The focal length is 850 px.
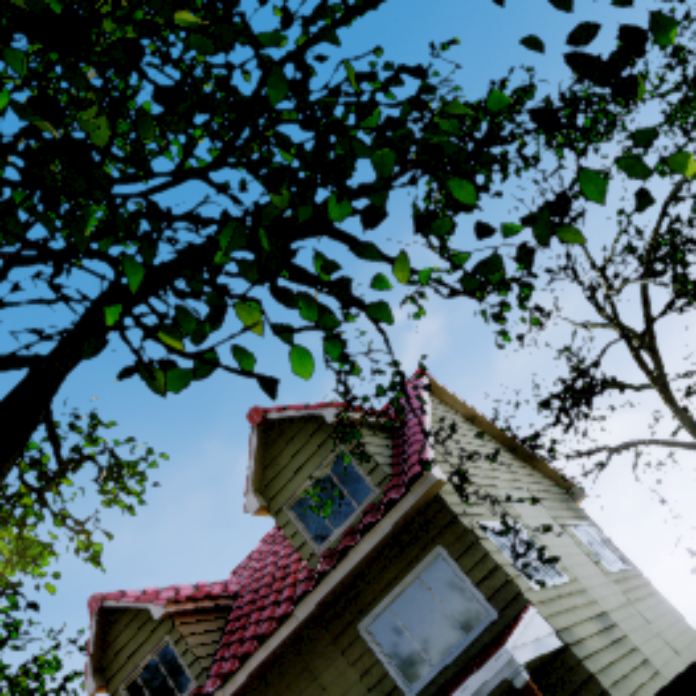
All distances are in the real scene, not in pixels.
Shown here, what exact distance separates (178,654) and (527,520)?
6884mm

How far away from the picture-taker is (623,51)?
122 inches

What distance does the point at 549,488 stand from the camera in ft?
62.3

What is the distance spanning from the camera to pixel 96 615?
15868 millimetres

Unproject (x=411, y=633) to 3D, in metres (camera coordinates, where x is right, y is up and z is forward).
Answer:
(1.01, -4.53, 12.95)

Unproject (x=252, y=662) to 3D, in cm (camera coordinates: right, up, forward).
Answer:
(-157, -526, 1369)

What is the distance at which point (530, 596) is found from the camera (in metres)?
12.2

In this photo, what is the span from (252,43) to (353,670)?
39.4 ft

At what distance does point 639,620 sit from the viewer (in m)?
15.4

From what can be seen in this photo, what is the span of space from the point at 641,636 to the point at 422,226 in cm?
1323

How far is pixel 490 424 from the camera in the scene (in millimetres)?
18849

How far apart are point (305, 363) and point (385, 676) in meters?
10.7

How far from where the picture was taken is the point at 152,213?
362 cm

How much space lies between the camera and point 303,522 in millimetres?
14304

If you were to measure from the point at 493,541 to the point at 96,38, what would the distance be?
906cm

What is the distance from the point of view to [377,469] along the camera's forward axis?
45.0 feet

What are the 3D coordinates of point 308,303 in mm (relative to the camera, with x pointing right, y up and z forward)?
(-181, 192, 4006)
